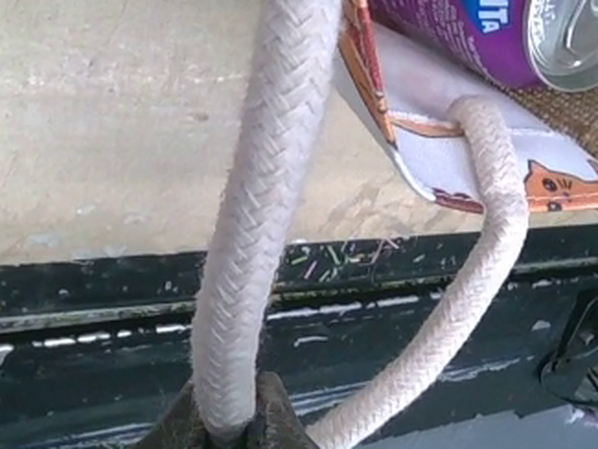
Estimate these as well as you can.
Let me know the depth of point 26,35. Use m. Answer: The range from the camera to point 26,35 is 0.235 m.
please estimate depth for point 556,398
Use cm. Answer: Point 556,398 appears at a camera distance of 54.3 cm.
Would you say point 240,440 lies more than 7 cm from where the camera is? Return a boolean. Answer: true
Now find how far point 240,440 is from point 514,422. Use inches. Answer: As the crow flies, point 514,422 to point 240,440 is 18.5 in.
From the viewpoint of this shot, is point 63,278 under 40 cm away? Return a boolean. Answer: true
